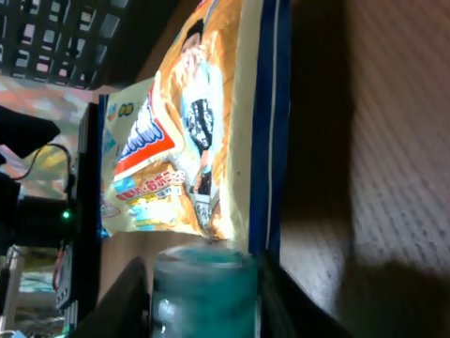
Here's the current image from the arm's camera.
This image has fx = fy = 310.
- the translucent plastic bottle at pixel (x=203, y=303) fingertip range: 1 inch
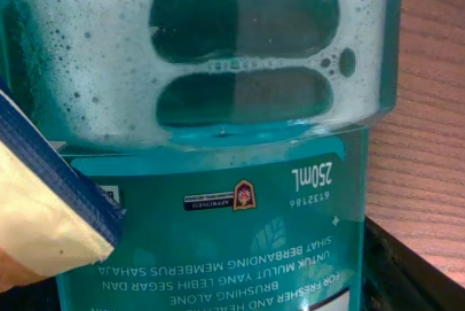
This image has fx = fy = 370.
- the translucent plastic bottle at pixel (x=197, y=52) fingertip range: 2 inches
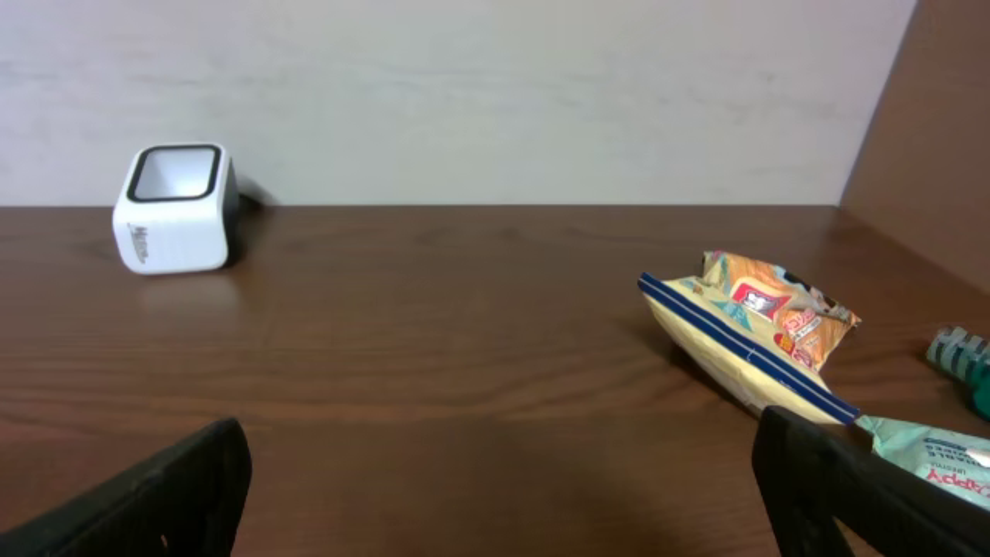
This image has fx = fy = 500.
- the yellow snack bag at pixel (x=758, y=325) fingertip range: 12 inches
